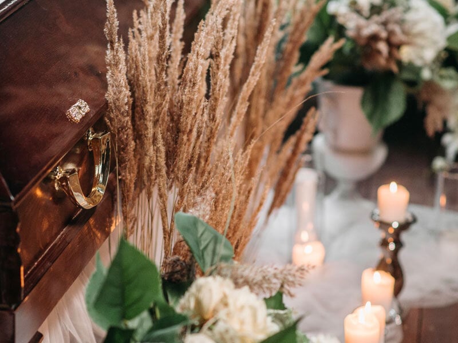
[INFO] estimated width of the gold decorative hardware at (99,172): 0.07 metres.
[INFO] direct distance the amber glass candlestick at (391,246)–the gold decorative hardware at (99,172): 0.73 metres.
